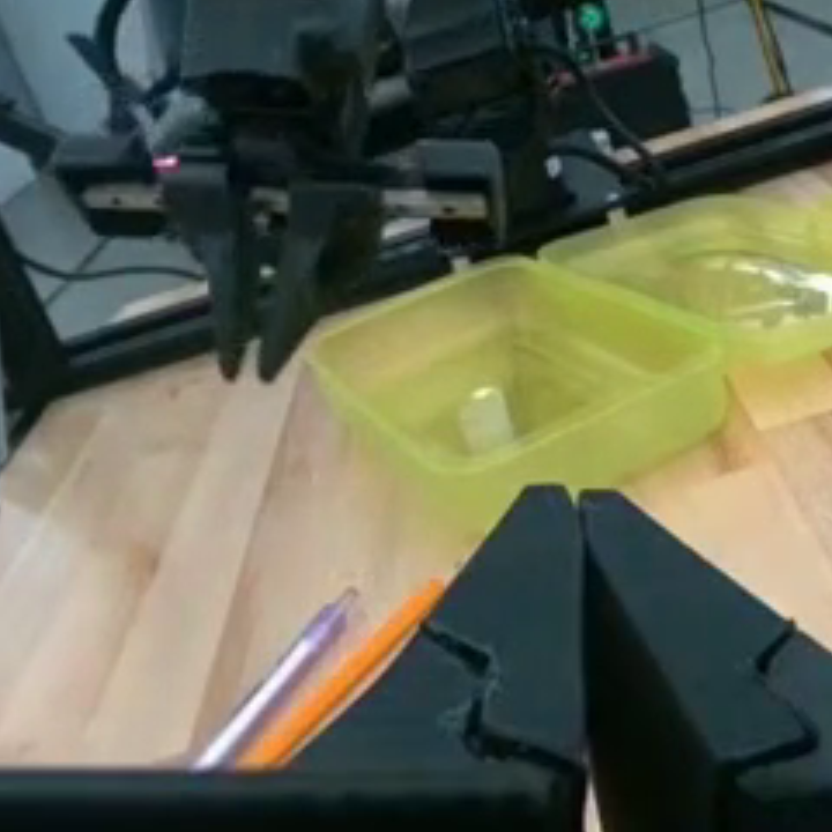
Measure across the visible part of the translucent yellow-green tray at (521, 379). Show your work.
Actual size ≈ 14.7 cm
Edges: (374, 441), (681, 323)
Size in the image = sqrt((681 - 374)^2 + (441 - 323)^2) = 329 px
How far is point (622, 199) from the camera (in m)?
0.735
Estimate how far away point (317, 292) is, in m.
0.443
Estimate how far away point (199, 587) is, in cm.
48.6
